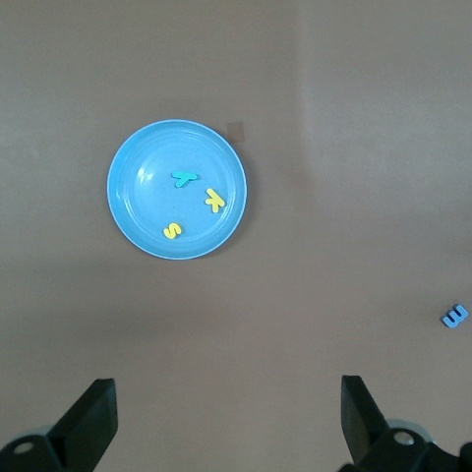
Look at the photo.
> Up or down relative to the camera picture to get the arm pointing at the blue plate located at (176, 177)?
Up.
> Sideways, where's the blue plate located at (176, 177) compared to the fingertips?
10.4 cm left.
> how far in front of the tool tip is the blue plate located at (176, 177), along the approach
40.3 cm.
